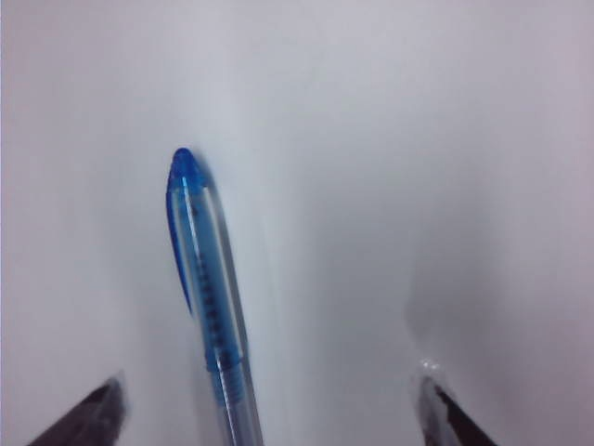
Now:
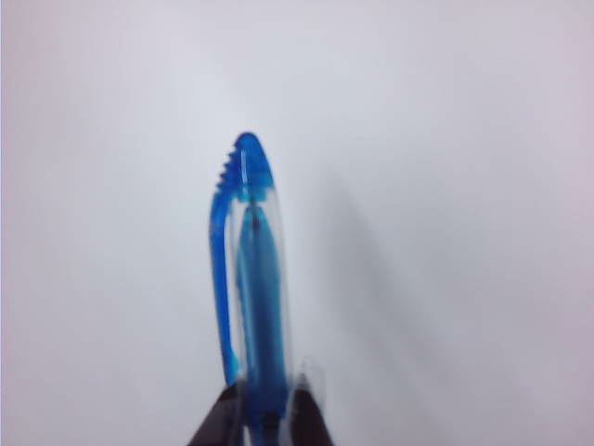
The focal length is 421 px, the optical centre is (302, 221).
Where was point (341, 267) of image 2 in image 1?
[426, 240]
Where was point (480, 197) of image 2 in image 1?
out of view
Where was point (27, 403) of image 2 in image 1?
out of view
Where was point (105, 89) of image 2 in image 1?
out of view
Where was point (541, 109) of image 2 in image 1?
out of view
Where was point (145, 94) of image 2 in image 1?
out of view
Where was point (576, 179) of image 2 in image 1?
out of view
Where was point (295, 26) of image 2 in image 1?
out of view
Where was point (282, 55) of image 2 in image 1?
out of view
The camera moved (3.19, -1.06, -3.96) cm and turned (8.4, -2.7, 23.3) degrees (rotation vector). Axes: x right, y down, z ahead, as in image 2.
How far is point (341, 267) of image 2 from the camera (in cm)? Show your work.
In image 1: (426, 240)
Lens distortion: small
With the camera's turn undone = (426, 240) rotated by (-8.4, 2.7, -23.3) degrees = (458, 245)
Disparity in x = 458 - 341 = 117 px
Pixels from centre = 458 - 302 = 156 px
Depth = (focal length * move right - pixels from centre * move ahead) / disparity = (421 * 3.19 - 156 * (-3.96)) / 117 = (1342.99 - (-617.76)) / 117 = 1960.75 / 117 = 16.8 cm
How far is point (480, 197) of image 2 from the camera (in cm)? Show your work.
In image 1: out of view, so can't triangulate
Depth ≈ 15.2 cm
